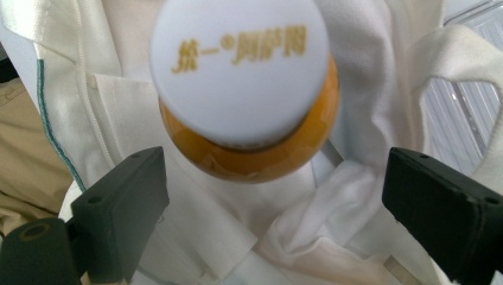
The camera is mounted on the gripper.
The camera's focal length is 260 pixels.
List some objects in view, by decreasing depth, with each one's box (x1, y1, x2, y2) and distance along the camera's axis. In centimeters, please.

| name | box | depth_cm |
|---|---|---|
| clear ridged plastic container | [426, 1, 503, 175] | 20.4 |
| white fabric tote bag | [0, 0, 503, 284] | 15.2 |

